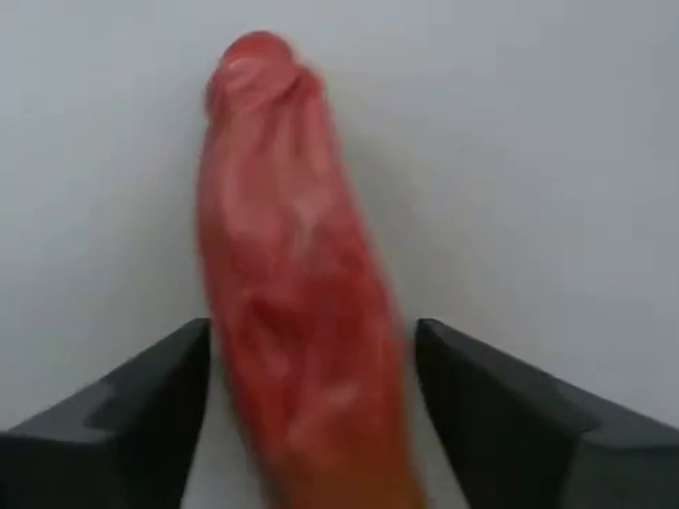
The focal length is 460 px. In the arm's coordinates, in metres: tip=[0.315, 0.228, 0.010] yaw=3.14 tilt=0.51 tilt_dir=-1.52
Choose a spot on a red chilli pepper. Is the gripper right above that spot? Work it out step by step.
Red chilli pepper: pixel (294, 283)
Where the gripper would land: (315, 338)
Error right in the image ≈ -0.005 m
Error up in the image ≈ 0.009 m
Image right, in the arm's axes = (cos(yaw), sin(yaw)) = (cos(3.14), sin(3.14)) = (-1.000, 0.002)
Image up, in the arm's axes = (-sin(yaw), cos(yaw)) = (-0.002, -1.000)
Move = error right × image right + error up × image up = -0.005 × (-1.000, 0.002) + 0.009 × (-0.002, -1.000) = (0.005, -0.009) m
New position = tip + move = (0.315, 0.228) + (0.005, -0.009) = (0.320, 0.219) m
Length of the move = √(0.005² + (-0.009)²) = 0.010 m
Lined up (within 0.02 m)? 0.010 < 0.02, so yes
